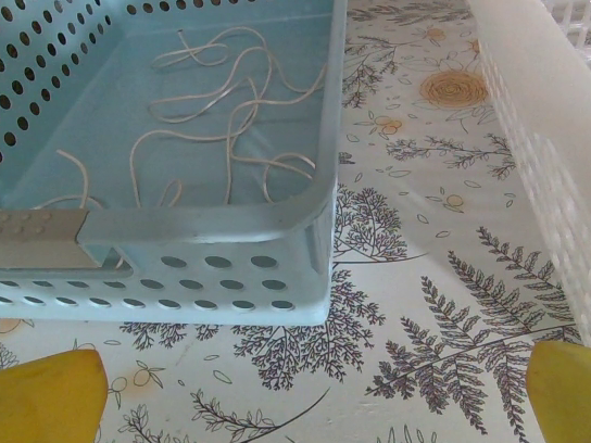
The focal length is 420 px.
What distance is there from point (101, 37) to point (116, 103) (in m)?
0.079

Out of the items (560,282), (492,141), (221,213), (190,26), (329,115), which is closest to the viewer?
(221,213)

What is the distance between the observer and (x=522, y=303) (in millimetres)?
163

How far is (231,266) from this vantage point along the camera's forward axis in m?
0.132

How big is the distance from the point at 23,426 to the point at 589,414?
0.320 feet

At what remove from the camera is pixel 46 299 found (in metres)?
0.168

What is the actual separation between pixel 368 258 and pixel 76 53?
0.265 m

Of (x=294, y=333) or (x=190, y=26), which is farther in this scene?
(x=190, y=26)

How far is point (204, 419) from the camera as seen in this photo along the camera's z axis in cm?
15.6

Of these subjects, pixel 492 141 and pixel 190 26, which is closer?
pixel 492 141

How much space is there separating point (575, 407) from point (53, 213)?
0.422 feet

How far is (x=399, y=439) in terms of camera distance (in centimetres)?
14.1

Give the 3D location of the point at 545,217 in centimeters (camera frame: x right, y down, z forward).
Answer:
(10.0, -0.1, 16.5)

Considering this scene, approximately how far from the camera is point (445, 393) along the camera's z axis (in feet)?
0.484

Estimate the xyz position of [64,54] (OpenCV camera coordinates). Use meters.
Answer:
(-0.161, -0.116, 0.295)

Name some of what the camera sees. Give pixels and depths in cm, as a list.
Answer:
- light blue basket (173,233): 10.6 cm

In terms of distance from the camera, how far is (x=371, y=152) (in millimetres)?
232

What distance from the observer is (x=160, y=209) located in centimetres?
11.0
